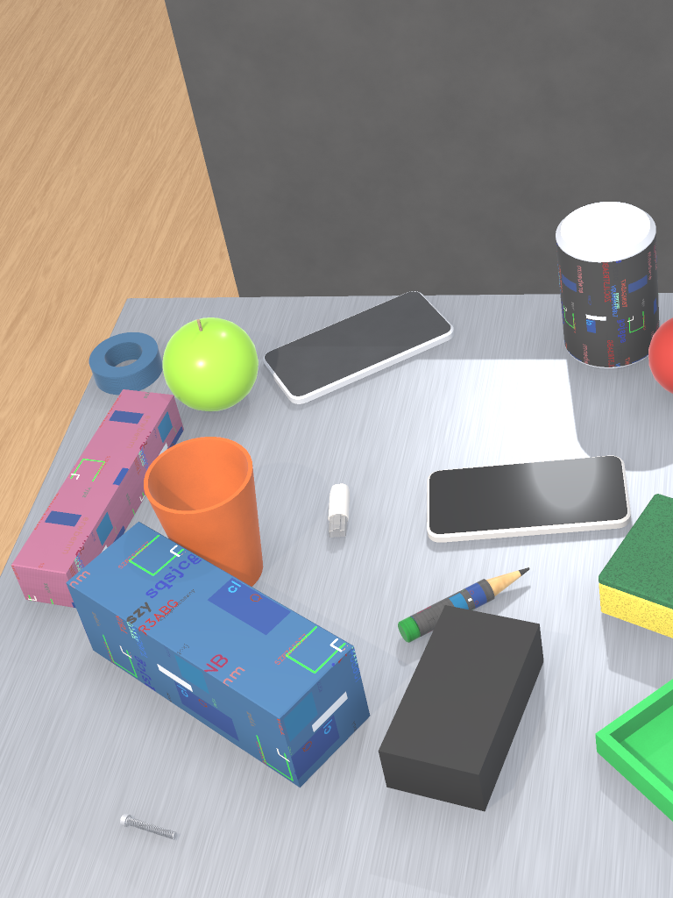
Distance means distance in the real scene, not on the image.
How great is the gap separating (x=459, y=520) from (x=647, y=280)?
0.23 meters

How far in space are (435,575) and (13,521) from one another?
1.25 m

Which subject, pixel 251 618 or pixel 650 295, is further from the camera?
pixel 650 295

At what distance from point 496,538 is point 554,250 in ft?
1.93

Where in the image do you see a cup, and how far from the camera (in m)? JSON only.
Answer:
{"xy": [204, 486], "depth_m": 1.132}

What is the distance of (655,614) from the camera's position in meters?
1.03

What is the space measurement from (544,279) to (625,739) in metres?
0.77

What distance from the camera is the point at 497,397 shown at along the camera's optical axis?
1.24 m

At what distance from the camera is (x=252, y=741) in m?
1.00

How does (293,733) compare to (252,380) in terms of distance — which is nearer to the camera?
(293,733)

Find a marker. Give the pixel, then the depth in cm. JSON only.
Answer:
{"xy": [457, 600], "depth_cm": 107.1}

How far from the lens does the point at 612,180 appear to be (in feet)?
5.14

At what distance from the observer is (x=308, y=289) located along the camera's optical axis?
1737 millimetres

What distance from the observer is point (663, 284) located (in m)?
1.64

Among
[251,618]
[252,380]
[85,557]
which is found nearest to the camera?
[251,618]

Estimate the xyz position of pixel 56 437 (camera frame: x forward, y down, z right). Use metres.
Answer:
(2.373, -0.018, -0.414)

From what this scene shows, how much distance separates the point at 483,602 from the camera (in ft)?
3.53

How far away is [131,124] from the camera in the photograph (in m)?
3.02

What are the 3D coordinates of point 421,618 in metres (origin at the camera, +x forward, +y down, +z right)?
(1.064, 0.113, 0.057)
